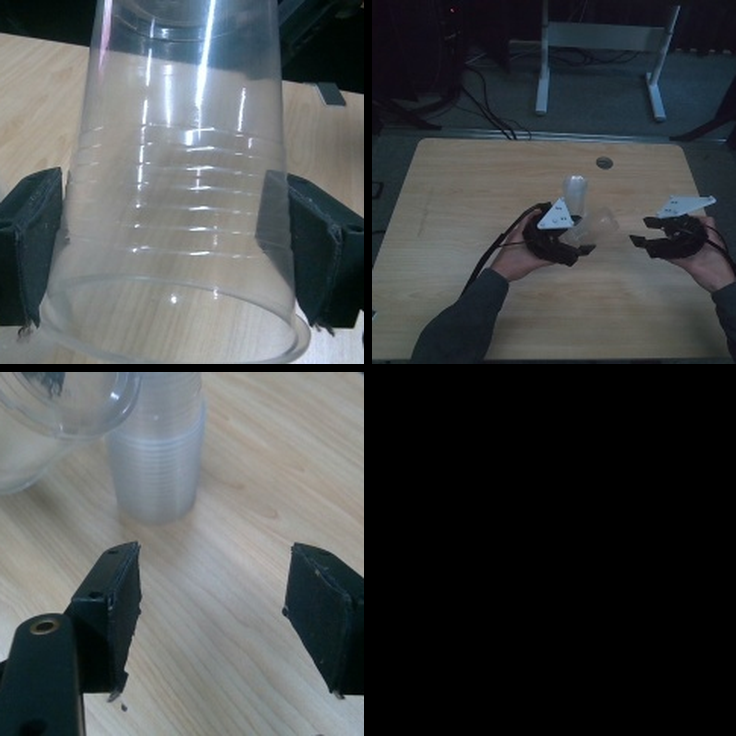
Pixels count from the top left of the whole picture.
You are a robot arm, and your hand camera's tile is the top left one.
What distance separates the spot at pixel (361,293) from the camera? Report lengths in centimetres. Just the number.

7.9

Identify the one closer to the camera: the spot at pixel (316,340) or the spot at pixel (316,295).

spot at pixel (316,295)

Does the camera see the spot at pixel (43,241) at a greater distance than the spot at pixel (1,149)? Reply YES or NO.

NO.

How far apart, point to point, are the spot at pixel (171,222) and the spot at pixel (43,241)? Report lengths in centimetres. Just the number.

3.3

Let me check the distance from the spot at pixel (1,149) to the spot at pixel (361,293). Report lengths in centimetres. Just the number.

32.0

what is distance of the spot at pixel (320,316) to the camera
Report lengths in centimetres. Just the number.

8.2

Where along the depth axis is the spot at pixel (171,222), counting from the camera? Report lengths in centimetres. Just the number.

8.0

